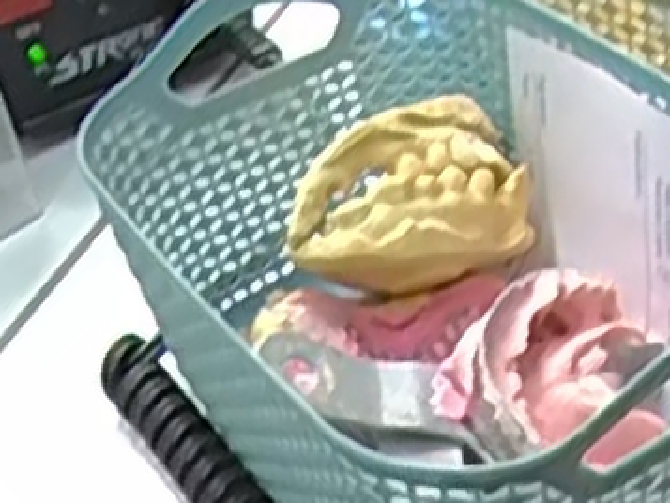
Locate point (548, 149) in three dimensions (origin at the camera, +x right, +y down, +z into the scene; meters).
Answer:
(0.056, -0.027, 0.358)

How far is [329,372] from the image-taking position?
301mm

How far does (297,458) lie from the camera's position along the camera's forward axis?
1.018ft

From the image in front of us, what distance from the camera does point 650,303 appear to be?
338 mm

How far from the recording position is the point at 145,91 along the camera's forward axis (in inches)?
13.59

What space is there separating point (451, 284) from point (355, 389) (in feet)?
0.21

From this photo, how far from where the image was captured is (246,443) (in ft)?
1.05

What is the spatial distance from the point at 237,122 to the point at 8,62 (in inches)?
5.01

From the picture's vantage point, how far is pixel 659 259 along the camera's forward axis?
32.7 centimetres

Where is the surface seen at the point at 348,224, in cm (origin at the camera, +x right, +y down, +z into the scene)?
(0.3, -0.7, 33.4)

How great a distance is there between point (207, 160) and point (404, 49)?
0.202 ft

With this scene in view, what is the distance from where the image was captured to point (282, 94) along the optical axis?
0.37 m

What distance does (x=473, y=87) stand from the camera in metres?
0.38

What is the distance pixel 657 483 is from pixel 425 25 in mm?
161

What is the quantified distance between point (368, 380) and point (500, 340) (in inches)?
1.21

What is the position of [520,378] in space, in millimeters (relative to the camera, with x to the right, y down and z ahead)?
(42, 28, 306)

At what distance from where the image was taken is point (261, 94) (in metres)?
0.37

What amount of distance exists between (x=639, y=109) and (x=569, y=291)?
0.05m
